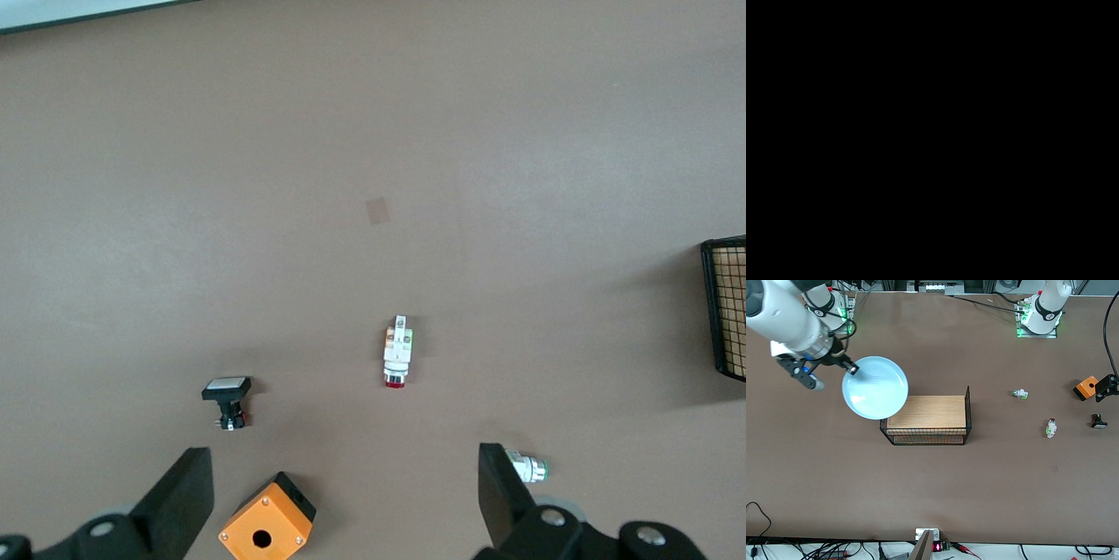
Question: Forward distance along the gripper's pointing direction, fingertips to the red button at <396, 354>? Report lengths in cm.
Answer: 34.6

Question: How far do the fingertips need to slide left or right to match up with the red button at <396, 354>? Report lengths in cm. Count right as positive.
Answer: 3.3

